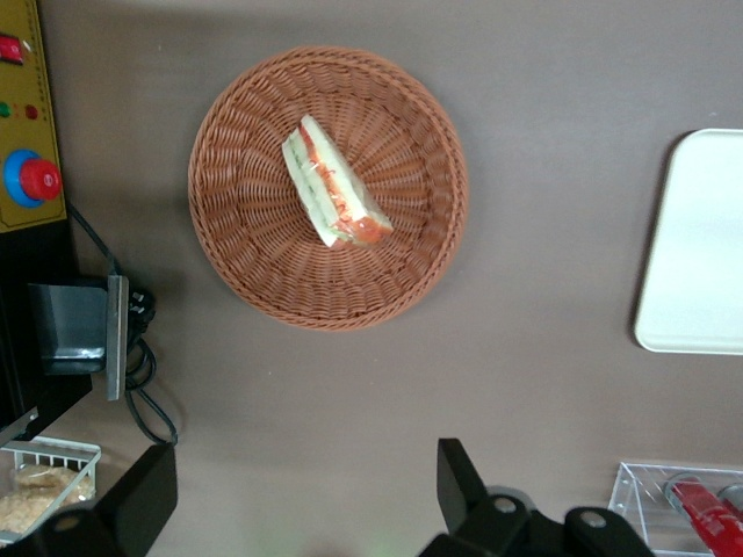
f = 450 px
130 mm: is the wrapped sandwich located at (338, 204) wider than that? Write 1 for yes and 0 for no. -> 0
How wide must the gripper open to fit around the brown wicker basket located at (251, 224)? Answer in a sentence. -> Measured across, the brown wicker basket located at (251, 224) comes to 290 mm.
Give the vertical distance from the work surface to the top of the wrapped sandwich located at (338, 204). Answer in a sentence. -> Measured up from the work surface, the highest point of the wrapped sandwich located at (338, 204) is at 135 mm.
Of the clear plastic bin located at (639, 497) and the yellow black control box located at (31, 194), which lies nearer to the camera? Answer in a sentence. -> In the depth comparison of the clear plastic bin located at (639, 497) and the yellow black control box located at (31, 194), the closer one is the yellow black control box.
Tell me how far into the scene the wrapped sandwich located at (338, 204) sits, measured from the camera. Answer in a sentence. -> The distance between the camera and the wrapped sandwich located at (338, 204) comes out to 406 mm.
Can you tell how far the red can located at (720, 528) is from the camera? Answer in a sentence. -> The red can located at (720, 528) sits 542 mm from the camera.
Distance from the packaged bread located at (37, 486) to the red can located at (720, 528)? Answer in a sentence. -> The red can located at (720, 528) and the packaged bread located at (37, 486) are 883 mm apart.
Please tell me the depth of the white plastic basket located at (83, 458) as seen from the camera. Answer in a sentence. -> The depth of the white plastic basket located at (83, 458) is 621 mm.
